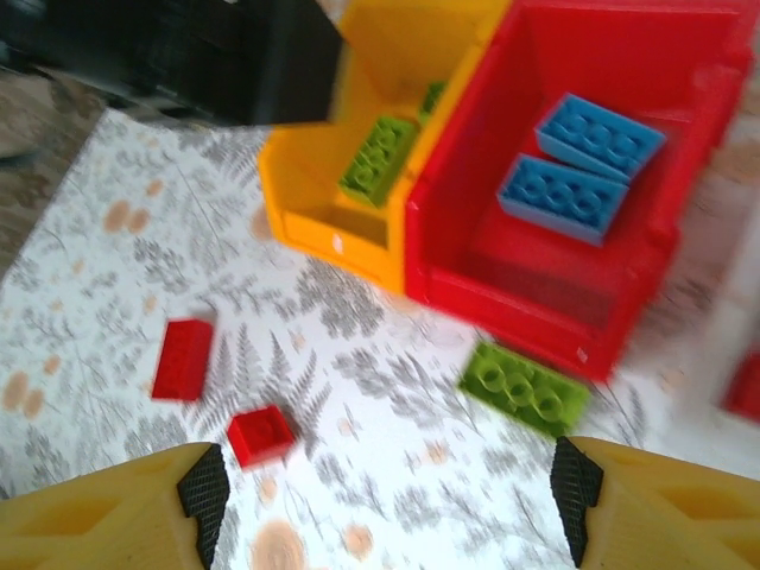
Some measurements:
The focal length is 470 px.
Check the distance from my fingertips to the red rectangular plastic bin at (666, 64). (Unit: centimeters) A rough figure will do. 26 centimeters
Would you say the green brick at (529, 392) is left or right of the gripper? Right
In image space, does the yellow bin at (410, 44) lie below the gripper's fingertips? No
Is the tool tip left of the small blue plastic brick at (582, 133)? Yes
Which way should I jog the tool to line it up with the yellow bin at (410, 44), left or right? Right
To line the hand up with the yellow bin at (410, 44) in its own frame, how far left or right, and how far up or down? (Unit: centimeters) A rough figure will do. 2 centimeters right, 9 centimeters up
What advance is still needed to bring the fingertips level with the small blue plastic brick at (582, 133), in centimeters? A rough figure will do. 22 centimeters
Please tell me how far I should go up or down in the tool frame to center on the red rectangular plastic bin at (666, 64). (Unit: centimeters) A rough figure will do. 7 centimeters up
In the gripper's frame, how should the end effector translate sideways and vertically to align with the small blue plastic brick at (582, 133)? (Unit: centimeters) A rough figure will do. 12 centimeters right, 4 centimeters up
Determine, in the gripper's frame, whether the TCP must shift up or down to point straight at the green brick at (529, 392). Down
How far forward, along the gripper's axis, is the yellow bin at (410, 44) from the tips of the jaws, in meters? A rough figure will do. 0.30 meters
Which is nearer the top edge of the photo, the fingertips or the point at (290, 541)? The fingertips
